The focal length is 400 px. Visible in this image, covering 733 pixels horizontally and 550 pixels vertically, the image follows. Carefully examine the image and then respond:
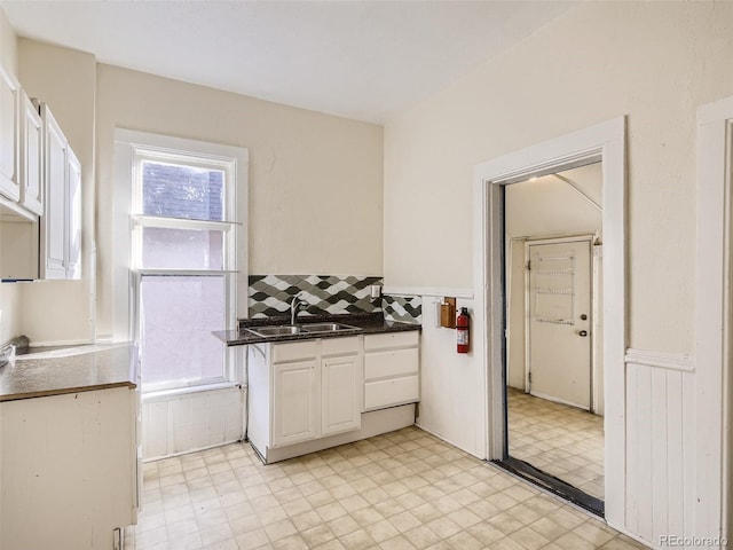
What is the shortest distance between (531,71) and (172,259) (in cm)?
285

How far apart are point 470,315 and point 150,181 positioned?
103 inches

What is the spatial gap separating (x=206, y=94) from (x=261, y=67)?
0.60 m

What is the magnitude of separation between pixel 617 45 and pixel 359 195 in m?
2.30

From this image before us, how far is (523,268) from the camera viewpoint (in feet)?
14.8

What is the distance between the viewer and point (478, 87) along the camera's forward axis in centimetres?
295

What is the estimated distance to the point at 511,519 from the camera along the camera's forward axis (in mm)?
2178

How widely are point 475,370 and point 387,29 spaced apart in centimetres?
236

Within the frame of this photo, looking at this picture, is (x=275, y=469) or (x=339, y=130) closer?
(x=275, y=469)

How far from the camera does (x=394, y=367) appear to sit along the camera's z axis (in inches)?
133

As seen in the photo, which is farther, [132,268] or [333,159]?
[333,159]

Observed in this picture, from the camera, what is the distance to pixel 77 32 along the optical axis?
8.17ft

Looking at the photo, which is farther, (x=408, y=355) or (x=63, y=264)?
(x=408, y=355)

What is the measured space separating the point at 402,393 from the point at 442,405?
0.35 meters

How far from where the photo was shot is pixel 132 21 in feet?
7.80

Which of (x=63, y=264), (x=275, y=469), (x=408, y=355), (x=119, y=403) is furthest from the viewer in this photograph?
(x=408, y=355)

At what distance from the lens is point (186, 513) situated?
88.5 inches

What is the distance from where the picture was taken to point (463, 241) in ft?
10.1

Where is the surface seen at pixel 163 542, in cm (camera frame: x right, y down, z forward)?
(-102, 134, 201)

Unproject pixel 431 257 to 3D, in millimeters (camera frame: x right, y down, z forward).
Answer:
(547, -150, 3404)

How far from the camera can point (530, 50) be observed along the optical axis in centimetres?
255

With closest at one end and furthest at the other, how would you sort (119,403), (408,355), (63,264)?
1. (119,403)
2. (63,264)
3. (408,355)

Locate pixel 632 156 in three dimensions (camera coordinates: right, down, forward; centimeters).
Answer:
(134, -60, 203)
